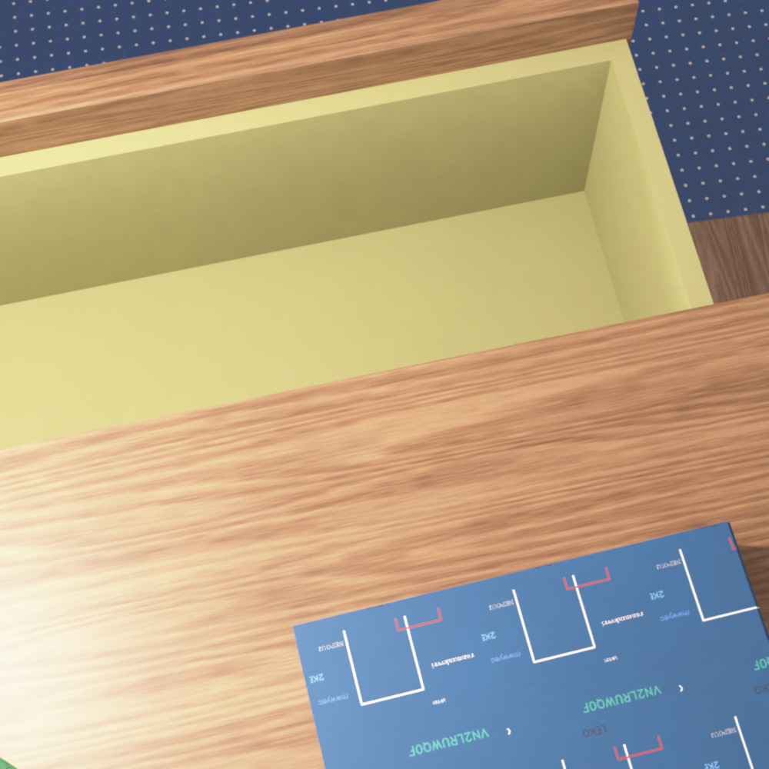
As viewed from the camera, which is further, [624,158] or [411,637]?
[624,158]

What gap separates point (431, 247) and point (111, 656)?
269mm

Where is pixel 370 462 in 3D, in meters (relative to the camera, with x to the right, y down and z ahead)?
(-0.004, 0.024, 0.529)

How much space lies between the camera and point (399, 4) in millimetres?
2326

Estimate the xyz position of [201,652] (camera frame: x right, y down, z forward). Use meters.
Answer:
(-0.055, 0.080, 0.506)

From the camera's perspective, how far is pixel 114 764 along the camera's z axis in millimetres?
493

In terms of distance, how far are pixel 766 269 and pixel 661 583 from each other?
2.419 feet

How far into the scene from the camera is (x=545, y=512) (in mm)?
523

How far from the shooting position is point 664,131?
2244 mm

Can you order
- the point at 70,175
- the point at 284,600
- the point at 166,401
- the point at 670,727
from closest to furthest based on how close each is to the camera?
the point at 670,727, the point at 284,600, the point at 70,175, the point at 166,401

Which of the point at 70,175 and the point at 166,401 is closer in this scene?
the point at 70,175

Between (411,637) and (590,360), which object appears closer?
(411,637)

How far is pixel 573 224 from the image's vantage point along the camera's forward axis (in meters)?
0.716

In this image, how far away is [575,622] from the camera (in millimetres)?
486

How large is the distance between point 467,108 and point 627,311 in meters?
0.112

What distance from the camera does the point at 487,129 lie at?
2.162 feet

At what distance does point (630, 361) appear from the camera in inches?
21.37

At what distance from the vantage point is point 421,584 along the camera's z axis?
514mm

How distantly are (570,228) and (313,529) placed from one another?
0.245 m

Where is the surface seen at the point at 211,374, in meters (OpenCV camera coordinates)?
(-0.071, -0.004, 0.689)

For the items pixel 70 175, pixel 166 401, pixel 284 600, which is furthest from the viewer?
pixel 166 401

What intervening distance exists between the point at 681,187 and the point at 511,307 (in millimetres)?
1563
